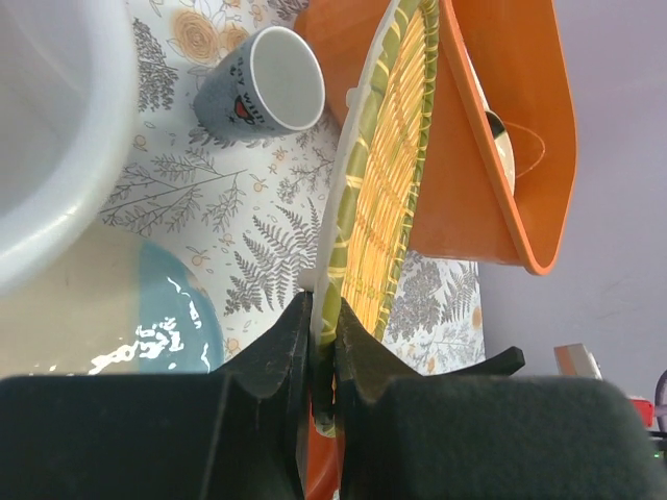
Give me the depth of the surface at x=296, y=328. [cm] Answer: Around 11 centimeters
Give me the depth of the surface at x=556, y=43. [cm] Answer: Around 49 centimeters
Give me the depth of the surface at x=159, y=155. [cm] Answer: Around 30 centimeters
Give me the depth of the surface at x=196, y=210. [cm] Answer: Around 32 centimeters
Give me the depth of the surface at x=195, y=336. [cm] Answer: Around 30 centimeters
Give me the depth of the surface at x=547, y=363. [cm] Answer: Around 73 centimeters
